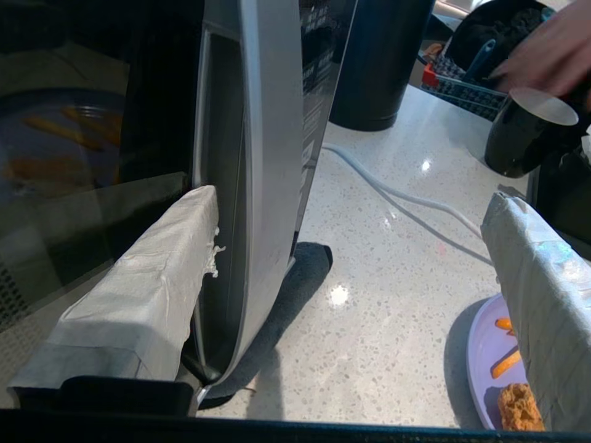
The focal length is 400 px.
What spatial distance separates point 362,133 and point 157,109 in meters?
0.45

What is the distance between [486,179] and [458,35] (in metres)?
0.80

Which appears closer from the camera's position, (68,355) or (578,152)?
(68,355)

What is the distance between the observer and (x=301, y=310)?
1.100 ft

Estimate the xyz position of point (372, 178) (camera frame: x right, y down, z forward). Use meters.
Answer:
(0.093, -0.051, 0.475)

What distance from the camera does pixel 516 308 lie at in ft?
0.33

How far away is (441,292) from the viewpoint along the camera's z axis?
37.7 cm

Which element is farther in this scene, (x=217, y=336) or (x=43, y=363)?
(x=217, y=336)

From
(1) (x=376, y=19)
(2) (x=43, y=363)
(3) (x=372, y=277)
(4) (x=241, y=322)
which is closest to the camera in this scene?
(2) (x=43, y=363)

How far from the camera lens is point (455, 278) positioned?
39.3 cm

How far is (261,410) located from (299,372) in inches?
1.55

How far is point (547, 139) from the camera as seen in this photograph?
0.48 m

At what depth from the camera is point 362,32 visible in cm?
47.4

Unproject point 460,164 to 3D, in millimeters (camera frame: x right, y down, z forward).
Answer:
(229, -79, 540)

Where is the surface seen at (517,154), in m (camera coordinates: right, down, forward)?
(0.294, -0.089, 0.510)

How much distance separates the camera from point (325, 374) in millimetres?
302

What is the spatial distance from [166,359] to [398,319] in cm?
29.4

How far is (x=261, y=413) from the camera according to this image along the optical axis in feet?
0.91

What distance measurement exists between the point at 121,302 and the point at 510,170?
0.56 m

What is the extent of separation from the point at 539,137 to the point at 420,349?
0.33 m

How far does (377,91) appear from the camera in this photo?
20.41 inches

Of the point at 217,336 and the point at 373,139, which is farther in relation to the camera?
the point at 373,139

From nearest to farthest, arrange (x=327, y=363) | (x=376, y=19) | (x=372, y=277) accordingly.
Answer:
(x=327, y=363) → (x=372, y=277) → (x=376, y=19)
